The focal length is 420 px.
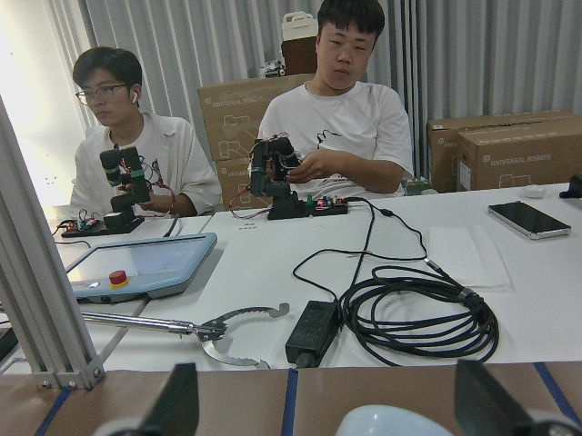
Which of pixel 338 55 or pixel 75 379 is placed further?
pixel 338 55

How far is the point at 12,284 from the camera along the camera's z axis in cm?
40.1

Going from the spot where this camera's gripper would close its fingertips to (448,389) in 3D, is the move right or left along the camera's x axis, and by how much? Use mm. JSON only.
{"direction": "right", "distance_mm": 133}

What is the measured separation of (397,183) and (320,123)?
0.321m

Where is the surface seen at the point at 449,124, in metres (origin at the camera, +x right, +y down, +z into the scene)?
(1.078, -0.642, 2.910)

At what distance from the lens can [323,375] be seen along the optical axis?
0.427 m

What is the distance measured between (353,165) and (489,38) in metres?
2.270

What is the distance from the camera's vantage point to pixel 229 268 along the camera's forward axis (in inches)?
32.70

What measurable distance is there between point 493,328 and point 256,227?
0.581m

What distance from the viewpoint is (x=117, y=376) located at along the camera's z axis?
1.503 feet

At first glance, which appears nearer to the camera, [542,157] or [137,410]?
[137,410]

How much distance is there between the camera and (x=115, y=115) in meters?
1.325

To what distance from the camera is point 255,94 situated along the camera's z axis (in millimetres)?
2705

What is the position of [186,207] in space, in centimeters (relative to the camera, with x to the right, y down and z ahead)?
(-34.8, -3.4, 138.8)

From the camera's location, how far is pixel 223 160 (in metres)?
2.857

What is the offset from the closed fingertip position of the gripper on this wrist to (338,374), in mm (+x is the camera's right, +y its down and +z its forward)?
(34, 100, 266)

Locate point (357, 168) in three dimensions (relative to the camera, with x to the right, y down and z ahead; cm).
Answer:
(19.9, -15.2, 129.6)

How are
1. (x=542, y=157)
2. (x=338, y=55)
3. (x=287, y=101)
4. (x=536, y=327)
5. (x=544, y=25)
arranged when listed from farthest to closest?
(x=544, y=25)
(x=542, y=157)
(x=287, y=101)
(x=338, y=55)
(x=536, y=327)

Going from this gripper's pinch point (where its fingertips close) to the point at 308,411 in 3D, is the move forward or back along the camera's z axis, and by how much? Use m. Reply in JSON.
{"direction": "forward", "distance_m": 0.228}

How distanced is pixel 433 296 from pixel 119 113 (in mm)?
1116

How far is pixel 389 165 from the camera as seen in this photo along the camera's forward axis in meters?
1.324

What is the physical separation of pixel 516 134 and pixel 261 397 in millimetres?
2518

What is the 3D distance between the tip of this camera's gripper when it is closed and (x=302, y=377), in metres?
0.288

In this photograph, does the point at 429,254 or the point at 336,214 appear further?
the point at 336,214

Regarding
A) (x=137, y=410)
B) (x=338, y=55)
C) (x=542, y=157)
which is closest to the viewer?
(x=137, y=410)

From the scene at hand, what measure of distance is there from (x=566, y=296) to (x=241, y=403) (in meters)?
0.496

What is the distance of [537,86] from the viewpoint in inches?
116.87
